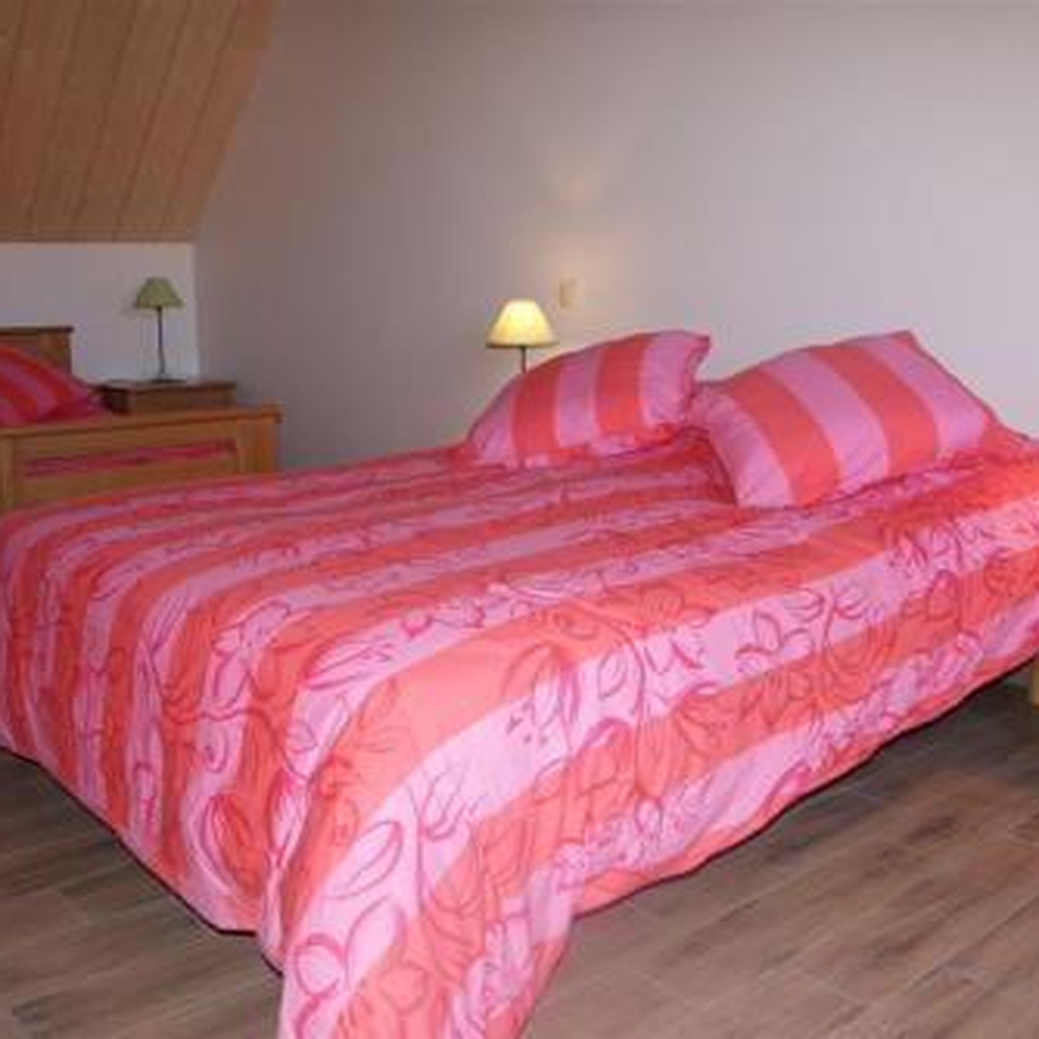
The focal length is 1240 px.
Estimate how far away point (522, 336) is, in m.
4.25
